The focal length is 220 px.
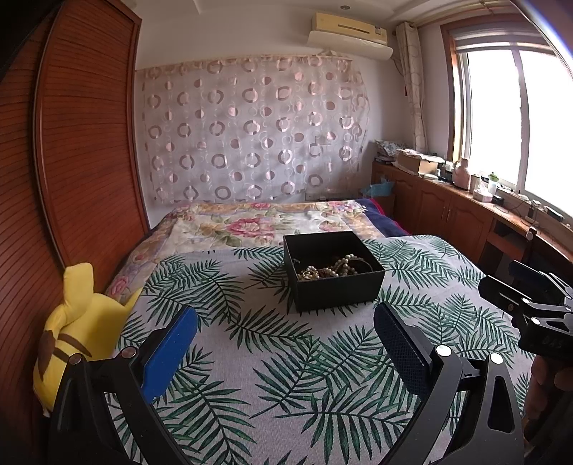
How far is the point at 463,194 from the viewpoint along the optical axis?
3.666ft

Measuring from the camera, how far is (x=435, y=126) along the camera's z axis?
1547 millimetres

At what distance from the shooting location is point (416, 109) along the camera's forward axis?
1.588 meters

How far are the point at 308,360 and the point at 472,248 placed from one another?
1.438 m

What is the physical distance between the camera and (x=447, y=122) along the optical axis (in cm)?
139.5

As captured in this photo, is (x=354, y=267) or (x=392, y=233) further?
(x=392, y=233)

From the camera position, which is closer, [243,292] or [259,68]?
[243,292]

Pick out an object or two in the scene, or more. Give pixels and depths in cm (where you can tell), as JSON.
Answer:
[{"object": "air conditioner", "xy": [349, 34]}, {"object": "black box", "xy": [336, 286], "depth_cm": 28.0}, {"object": "yellow plush toy", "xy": [77, 332]}, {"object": "brown wooden wardrobe", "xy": [85, 150]}, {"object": "wooden counter", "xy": [462, 211], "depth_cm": 111.1}, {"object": "window", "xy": [516, 118]}]

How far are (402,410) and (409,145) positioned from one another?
243.8cm

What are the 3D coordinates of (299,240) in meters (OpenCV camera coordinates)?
(0.024, -0.006, 0.379)

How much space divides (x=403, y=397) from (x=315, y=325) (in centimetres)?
14.9

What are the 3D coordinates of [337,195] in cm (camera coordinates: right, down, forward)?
(54.3, -50.4, 223.3)

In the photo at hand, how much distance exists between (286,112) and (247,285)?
6.450 feet

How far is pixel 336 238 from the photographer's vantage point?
38.6 centimetres

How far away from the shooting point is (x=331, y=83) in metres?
1.705

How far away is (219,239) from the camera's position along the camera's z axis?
106.7 cm

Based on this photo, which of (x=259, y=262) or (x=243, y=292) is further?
(x=259, y=262)

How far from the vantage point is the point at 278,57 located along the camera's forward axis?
152.8cm
